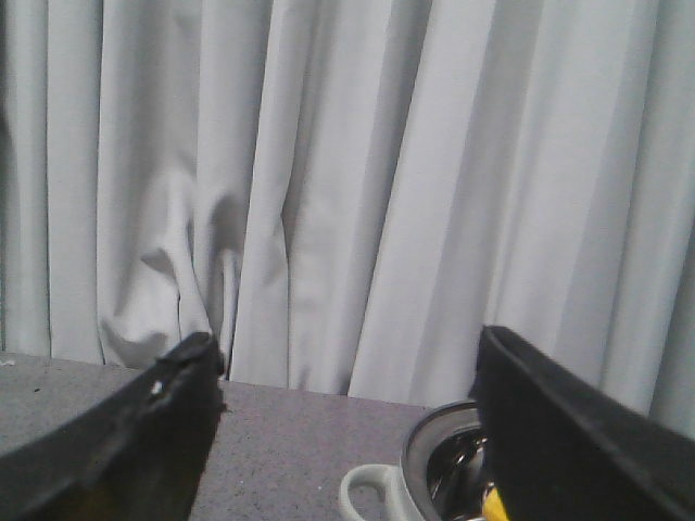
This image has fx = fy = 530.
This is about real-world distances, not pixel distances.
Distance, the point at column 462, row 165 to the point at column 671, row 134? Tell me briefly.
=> Somewhere around 26.9 cm.
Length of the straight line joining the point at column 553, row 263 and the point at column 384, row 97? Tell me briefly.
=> Close to 29.7 cm.
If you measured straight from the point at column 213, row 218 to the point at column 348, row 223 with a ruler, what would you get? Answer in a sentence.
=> It's about 17.5 cm.
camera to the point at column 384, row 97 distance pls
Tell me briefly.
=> Somewhere near 65.7 cm.
